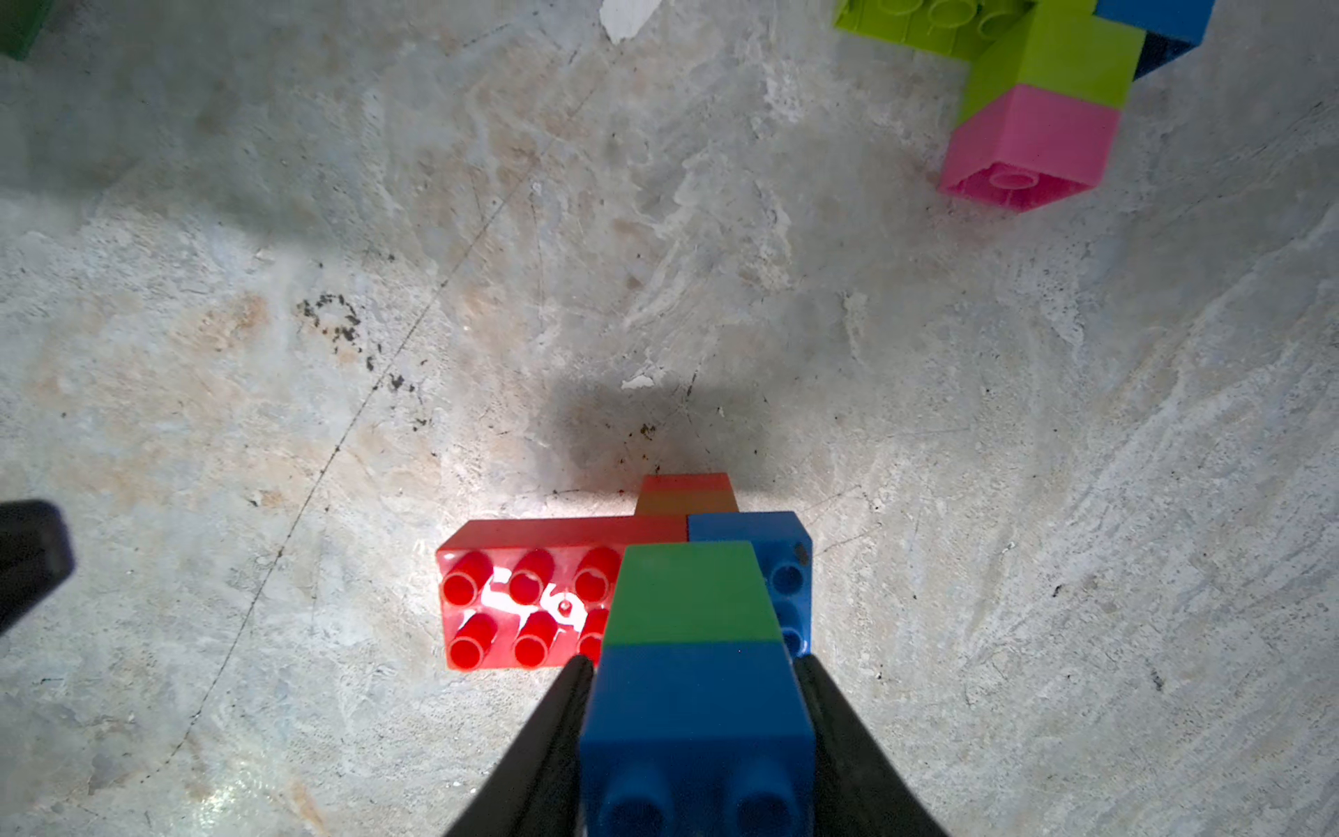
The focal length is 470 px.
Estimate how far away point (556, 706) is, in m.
0.079
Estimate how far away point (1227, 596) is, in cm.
19.4
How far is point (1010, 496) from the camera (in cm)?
18.4
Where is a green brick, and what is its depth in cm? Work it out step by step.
Position in the image: (690, 594)
Opposite edges: (614, 595), (766, 592)
Span in pixels = sqrt((766 - 614)**2 + (595 - 592)**2) = 152 px
True span ~ 3.0 cm
Distance from the camera = focal length * true span / span in pixels = 470 * 3.0 / 152 = 9.3 cm
